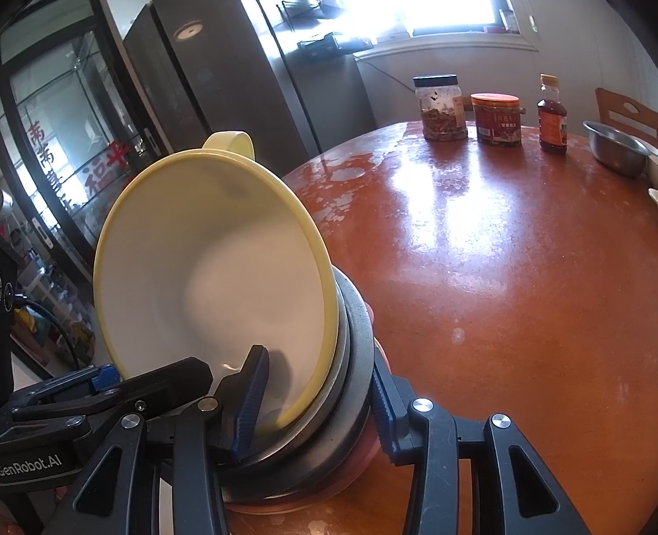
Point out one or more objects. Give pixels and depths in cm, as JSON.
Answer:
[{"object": "pink plate", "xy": [357, 469], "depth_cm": 10.0}]

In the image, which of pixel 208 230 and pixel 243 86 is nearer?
pixel 208 230

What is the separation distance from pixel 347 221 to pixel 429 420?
0.279 metres

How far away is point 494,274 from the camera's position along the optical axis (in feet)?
0.653

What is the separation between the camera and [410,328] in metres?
0.190

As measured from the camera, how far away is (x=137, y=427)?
0.054 metres

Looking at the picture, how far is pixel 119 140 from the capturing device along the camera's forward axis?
106.1 cm

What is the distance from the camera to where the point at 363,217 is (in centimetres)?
32.6

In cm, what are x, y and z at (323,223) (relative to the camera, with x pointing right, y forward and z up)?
(-0.6, 34.2, 5.7)

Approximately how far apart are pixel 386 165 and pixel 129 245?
0.420 m

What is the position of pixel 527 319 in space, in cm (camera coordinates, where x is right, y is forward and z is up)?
(14.9, 15.8, -3.6)

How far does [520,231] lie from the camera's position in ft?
0.741

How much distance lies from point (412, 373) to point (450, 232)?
15.8 cm

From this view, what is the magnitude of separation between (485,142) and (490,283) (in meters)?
0.375

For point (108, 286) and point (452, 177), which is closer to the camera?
point (108, 286)

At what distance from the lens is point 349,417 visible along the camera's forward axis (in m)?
0.088

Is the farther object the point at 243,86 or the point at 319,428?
the point at 243,86

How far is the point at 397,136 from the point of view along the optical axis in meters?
0.561
